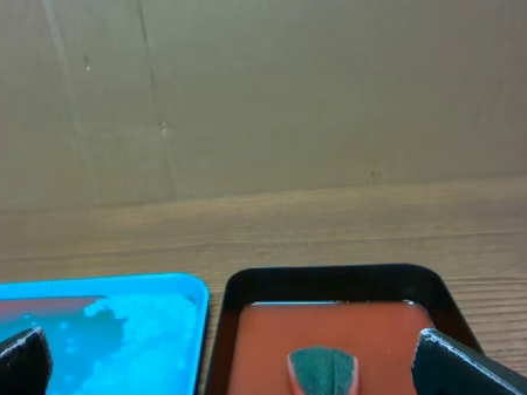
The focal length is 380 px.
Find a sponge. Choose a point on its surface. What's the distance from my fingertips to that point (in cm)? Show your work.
Where the fingertips would meet: pixel (228, 349), depth ≈ 9.5 cm
Sponge: pixel (322, 368), depth ≈ 27.0 cm
Forward = object depth - fingertip depth = 27.0 - 9.5 = 17.5 cm
Right of the fingertips ≈ 6.6 cm
Down from the fingertips ≈ 7.8 cm
Straight-line distance = √(forward² + right² + down²) = √(17.5² + 6.6² + 7.8²) = 20.3 cm
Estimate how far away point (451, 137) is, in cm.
58.2
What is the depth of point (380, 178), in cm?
61.7
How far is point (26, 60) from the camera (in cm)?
58.3
